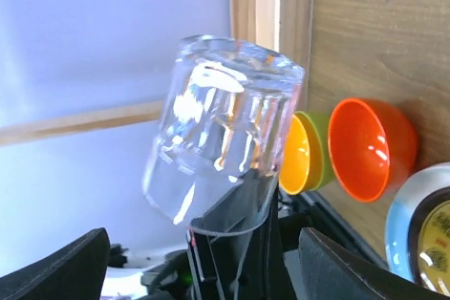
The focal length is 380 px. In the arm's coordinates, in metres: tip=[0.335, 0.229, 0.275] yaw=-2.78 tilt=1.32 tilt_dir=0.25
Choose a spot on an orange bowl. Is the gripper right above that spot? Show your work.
Orange bowl: pixel (372, 136)
Where the gripper would land: right of the picture
Error right in the picture ≈ -0.189 m
Error up in the picture ≈ -0.129 m
Picture right, in the arm's axes = (cos(yaw), sin(yaw)) = (cos(-2.78), sin(-2.78)) = (-0.935, -0.354)
Picture up, in the arm's axes = (-sin(yaw), cos(yaw)) = (0.354, -0.935)
Move = error right × picture right + error up × picture up = -0.189 × (-0.935, -0.354) + (-0.129) × (0.354, -0.935) = (0.131, 0.188) m
Goal = tip + move = (0.335, 0.229) + (0.131, 0.188) = (0.466, 0.417) m
Length of the move = √(0.131² + 0.188²) = 0.229 m
Lined up (within 0.02 m)? 0.229 ≥ 0.02, so no
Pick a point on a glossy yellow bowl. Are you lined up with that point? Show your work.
Glossy yellow bowl: pixel (306, 142)
Where the gripper would land: right of the picture
Error right in the picture ≈ -0.245 m
Error up in the picture ≈ -0.170 m
Picture right, in the arm's axes = (cos(yaw), sin(yaw)) = (cos(-2.78), sin(-2.78)) = (-0.935, -0.354)
Picture up, in the arm's axes = (-sin(yaw), cos(yaw)) = (0.354, -0.935)
Move = error right × picture right + error up × picture up = -0.245 × (-0.935, -0.354) + (-0.170) × (0.354, -0.935) = (0.169, 0.246) m
Goal = tip + move = (0.335, 0.229) + (0.169, 0.246) = (0.504, 0.475) m
Length of the move = √(0.169² + 0.246²) = 0.298 m
Lined up (within 0.02 m)? 0.298 ≥ 0.02, so no
